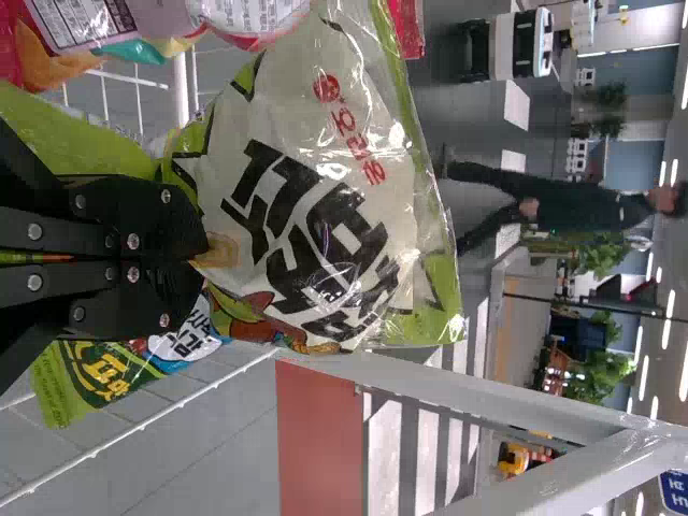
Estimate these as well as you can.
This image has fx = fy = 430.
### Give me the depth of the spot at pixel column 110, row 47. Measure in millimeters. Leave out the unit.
211

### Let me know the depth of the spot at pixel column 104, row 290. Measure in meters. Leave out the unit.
0.116

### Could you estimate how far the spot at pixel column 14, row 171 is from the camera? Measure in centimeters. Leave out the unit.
9.2

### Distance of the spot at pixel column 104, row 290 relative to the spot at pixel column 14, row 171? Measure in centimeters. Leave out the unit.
3.7

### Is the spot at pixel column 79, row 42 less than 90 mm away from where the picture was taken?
no

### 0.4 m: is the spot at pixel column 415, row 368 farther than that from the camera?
no

